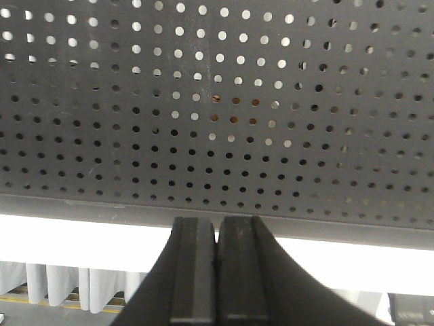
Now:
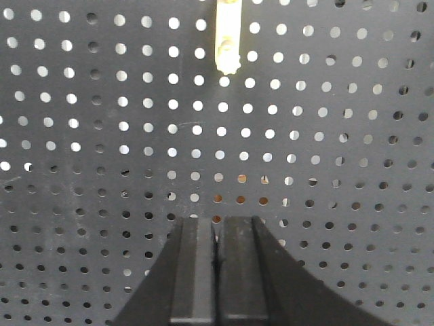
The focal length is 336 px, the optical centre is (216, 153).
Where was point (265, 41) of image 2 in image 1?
out of view
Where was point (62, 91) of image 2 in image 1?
out of view
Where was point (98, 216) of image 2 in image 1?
[111, 27]
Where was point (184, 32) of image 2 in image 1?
out of view
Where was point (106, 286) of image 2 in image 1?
[116, 106]
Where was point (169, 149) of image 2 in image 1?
out of view
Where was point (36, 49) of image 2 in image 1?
out of view
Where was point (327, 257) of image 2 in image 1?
[323, 80]
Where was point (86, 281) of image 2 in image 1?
[98, 99]
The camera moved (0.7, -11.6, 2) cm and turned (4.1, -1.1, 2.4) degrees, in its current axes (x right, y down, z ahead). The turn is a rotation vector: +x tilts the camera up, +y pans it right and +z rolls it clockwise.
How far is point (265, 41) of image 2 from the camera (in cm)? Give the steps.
In image 1: out of view, so can't triangulate
Estimated depth: about 20.3 cm
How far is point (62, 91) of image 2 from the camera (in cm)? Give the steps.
In image 1: out of view, so can't triangulate
Estimated depth: about 21.2 cm
